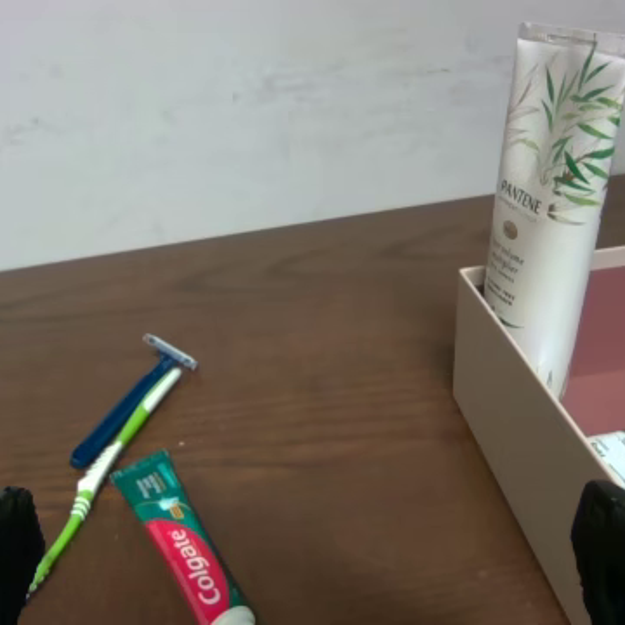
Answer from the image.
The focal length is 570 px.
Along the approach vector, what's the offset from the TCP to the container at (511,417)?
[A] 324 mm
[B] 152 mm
[B] 152 mm
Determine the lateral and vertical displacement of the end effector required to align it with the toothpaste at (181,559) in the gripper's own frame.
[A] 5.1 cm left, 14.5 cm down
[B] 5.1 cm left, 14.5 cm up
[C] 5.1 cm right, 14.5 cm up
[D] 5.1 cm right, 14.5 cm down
[A] 5.1 cm left, 14.5 cm down
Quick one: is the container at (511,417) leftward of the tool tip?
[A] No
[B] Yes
[A] No
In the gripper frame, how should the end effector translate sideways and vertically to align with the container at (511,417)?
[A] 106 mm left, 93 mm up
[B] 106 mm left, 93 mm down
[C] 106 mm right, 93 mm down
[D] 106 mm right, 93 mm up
[C] 106 mm right, 93 mm down
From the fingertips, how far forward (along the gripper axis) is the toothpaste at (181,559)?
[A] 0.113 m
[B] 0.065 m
[A] 0.113 m
